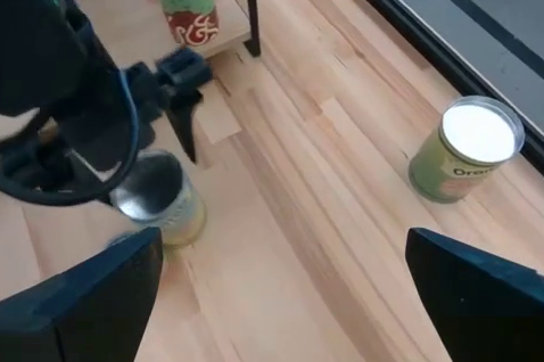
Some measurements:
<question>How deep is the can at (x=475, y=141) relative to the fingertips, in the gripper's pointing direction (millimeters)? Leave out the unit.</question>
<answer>213</answer>
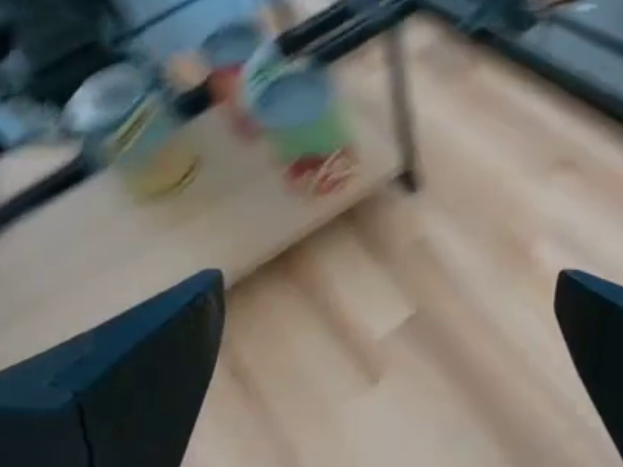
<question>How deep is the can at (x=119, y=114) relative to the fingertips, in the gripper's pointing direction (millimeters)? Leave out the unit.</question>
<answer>290</answer>
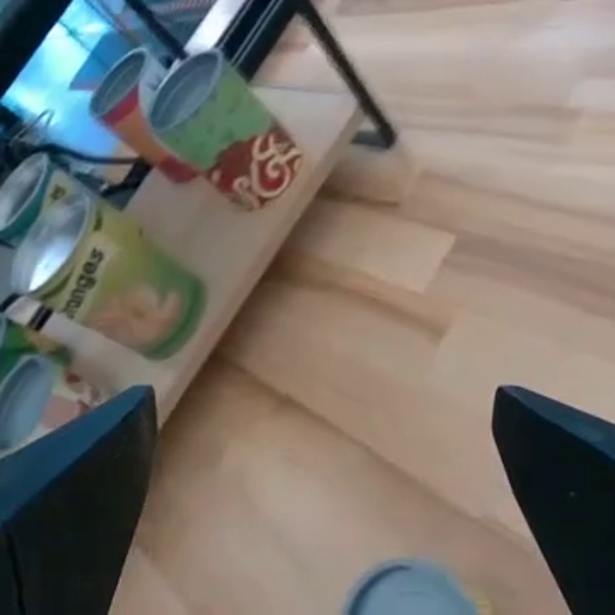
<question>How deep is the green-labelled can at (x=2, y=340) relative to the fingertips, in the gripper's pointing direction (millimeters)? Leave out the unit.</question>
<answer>264</answer>
